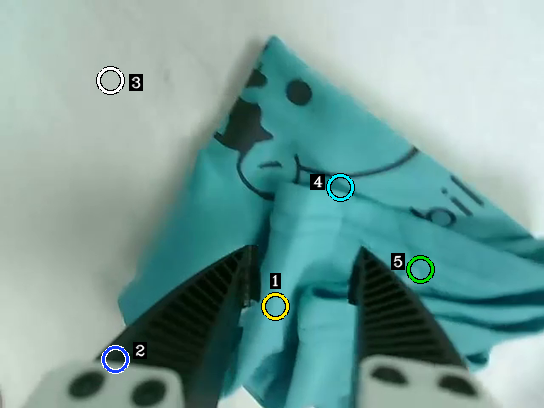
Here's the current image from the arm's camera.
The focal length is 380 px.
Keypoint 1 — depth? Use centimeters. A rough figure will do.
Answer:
17 centimetres
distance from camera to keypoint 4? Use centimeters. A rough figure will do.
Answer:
17 centimetres
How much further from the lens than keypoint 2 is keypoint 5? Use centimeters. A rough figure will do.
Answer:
10 centimetres
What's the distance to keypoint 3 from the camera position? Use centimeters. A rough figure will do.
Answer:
17 centimetres
